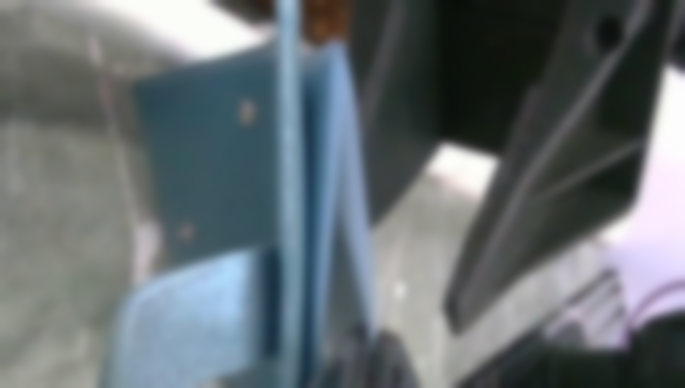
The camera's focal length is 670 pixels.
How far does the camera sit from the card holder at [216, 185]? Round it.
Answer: 5 inches
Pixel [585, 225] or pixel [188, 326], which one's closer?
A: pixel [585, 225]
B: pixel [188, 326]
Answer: B
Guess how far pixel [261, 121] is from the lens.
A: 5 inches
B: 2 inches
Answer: A
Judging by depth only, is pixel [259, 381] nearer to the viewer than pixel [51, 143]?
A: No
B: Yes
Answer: B
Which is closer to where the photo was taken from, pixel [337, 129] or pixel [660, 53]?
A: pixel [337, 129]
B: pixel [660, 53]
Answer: A
